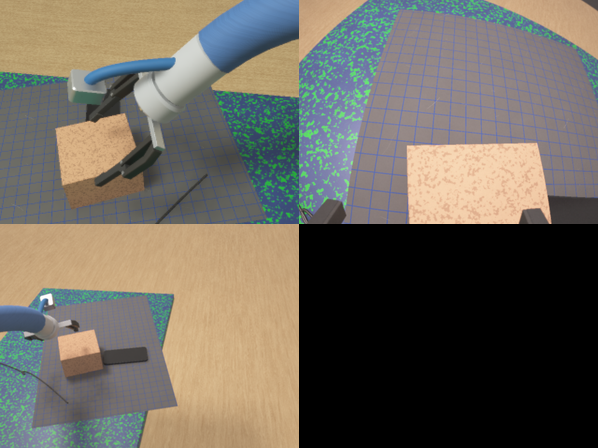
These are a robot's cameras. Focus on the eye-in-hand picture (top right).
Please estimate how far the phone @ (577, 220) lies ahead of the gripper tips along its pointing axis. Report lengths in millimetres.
92 millimetres.
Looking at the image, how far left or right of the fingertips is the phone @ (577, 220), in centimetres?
17.6 centimetres right.
